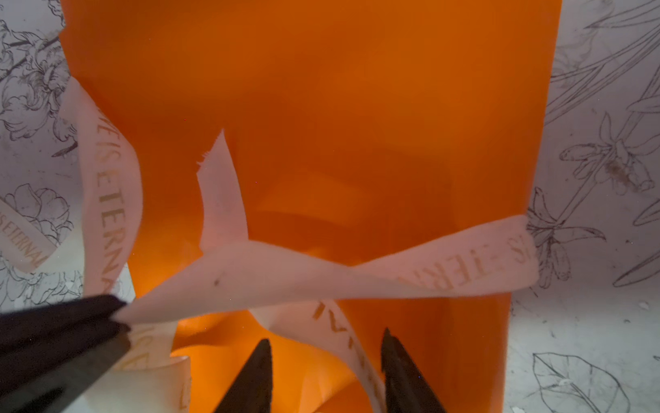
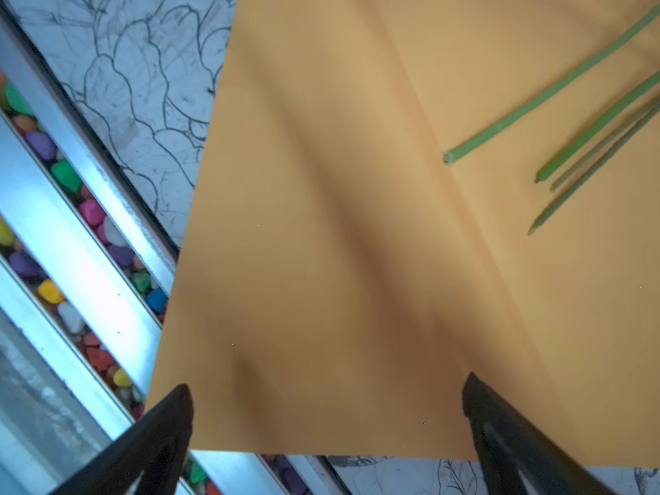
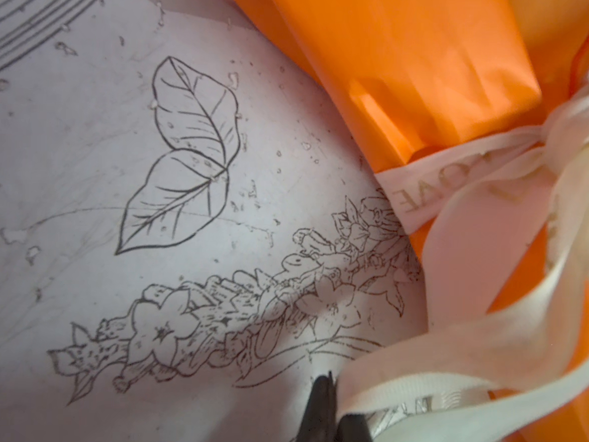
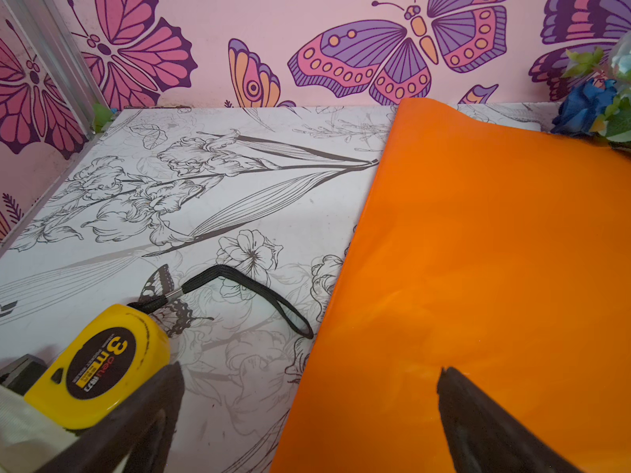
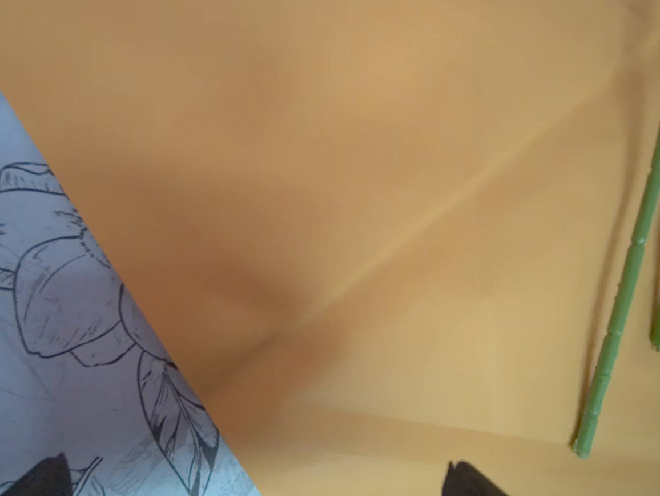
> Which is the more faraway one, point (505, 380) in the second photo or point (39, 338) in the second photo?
Point (505, 380) in the second photo.
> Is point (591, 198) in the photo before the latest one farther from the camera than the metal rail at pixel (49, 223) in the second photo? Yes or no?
Yes.
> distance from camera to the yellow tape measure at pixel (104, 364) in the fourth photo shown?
About 139 mm.
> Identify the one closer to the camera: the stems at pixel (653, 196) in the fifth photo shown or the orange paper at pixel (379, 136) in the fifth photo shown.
The orange paper.
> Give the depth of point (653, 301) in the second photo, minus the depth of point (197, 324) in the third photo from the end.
87 mm.
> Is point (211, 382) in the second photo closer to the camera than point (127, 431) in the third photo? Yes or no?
No.
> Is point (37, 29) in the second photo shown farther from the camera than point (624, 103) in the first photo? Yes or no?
No.
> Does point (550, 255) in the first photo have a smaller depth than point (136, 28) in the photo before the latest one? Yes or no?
Yes.
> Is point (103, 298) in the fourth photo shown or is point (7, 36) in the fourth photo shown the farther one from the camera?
Point (7, 36) in the fourth photo shown.
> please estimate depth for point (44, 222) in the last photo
About 102 mm.
